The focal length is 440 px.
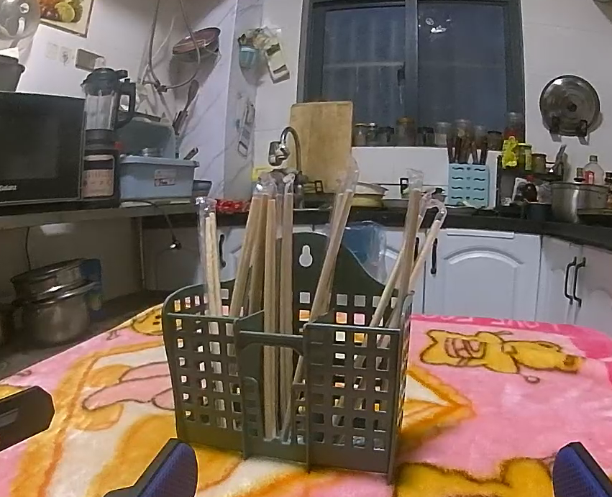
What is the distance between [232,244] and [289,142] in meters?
0.531

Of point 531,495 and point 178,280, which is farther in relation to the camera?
point 178,280

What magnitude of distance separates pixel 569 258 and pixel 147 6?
6.457 ft

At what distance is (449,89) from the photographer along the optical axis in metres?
2.074

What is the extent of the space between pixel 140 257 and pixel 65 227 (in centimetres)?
44.9

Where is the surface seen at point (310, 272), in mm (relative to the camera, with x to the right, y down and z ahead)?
(3, 19, 350)

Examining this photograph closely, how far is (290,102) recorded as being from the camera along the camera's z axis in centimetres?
221.3

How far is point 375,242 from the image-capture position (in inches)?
59.75

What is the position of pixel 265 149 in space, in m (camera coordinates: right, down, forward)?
(-0.220, -0.519, 2.264)

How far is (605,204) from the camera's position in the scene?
1291mm

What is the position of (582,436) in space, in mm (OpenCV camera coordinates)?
(228, 151, 289)

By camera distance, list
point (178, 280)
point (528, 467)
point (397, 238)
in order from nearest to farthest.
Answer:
1. point (528, 467)
2. point (397, 238)
3. point (178, 280)

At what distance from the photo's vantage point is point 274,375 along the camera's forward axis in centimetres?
30.7

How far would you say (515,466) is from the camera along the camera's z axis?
0.857 ft

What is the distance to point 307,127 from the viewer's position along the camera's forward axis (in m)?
2.156

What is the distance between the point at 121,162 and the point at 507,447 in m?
1.309

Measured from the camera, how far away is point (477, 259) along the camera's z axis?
1442mm

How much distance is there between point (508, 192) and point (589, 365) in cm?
155.0

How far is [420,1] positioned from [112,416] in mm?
2429

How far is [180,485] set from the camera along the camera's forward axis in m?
0.097

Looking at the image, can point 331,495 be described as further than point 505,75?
No

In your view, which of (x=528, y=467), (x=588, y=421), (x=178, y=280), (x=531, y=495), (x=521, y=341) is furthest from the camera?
(x=178, y=280)

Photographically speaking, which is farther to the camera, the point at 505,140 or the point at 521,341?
the point at 505,140
